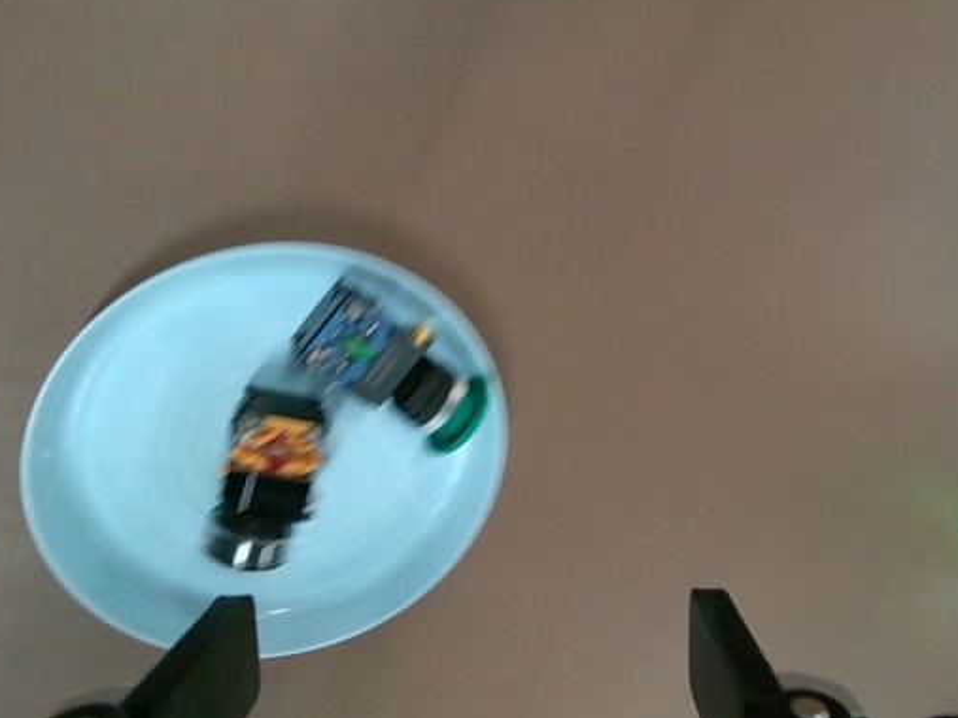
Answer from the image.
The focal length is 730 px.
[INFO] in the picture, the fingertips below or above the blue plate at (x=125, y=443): below
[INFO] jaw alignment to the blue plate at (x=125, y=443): left 15 centimetres, up 1 centimetre
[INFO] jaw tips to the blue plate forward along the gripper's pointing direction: 13 centimetres
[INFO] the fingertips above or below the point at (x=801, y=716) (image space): above
